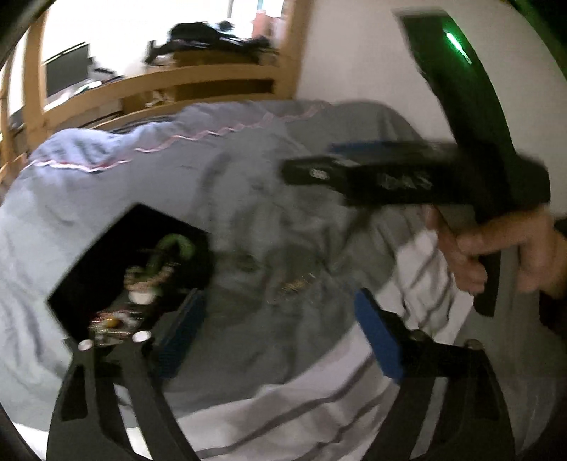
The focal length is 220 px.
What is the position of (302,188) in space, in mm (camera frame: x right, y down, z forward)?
(33, -77, 350)

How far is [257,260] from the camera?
0.867 ft

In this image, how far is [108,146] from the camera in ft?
1.254

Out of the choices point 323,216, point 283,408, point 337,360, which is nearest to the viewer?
point 283,408

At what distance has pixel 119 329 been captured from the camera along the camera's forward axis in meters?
0.168

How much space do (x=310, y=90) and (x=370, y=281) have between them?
94.5 cm

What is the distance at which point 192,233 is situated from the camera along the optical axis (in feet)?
0.710

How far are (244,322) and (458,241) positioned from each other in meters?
0.205

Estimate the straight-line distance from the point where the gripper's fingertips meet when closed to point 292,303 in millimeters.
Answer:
117

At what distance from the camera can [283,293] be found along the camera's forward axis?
0.810 ft

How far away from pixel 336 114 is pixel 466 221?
619mm

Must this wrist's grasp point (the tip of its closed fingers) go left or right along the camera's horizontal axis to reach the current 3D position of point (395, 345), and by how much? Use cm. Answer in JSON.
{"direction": "right", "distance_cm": 4.5}

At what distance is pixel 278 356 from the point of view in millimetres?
190

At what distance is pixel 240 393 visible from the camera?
154mm

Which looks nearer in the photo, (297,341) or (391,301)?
(297,341)

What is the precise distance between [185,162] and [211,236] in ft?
0.656

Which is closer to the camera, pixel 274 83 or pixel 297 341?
pixel 297 341

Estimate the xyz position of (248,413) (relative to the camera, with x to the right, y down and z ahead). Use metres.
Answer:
(-0.026, 0.139, 0.128)

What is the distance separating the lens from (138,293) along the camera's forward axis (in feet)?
0.675

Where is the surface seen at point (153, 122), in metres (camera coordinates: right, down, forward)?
(-0.379, -0.336, 0.503)

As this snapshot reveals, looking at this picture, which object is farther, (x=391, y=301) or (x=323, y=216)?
(x=323, y=216)

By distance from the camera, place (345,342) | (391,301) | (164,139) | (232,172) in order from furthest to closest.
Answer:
(164,139)
(232,172)
(391,301)
(345,342)

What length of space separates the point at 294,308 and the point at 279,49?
1057mm

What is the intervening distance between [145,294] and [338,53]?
3.323ft

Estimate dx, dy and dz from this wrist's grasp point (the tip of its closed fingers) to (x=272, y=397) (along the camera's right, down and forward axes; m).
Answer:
(-0.007, 0.095, 0.010)

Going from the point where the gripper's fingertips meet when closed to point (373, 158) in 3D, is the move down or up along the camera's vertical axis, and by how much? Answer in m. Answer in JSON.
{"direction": "up", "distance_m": 0.067}

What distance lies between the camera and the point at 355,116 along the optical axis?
0.564 meters
